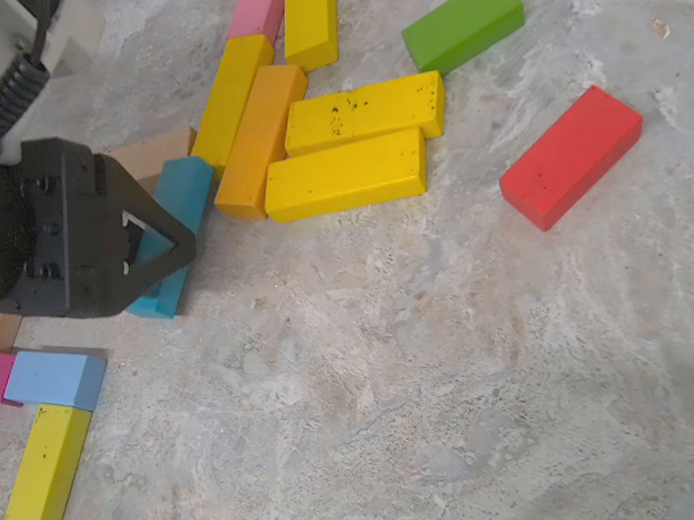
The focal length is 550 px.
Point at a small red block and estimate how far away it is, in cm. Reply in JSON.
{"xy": [596, 132], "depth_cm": 24.9}
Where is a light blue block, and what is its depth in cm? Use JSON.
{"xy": [49, 379], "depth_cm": 32.1}
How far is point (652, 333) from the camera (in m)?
0.228
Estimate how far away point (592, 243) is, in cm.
24.8
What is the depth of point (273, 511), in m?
0.264
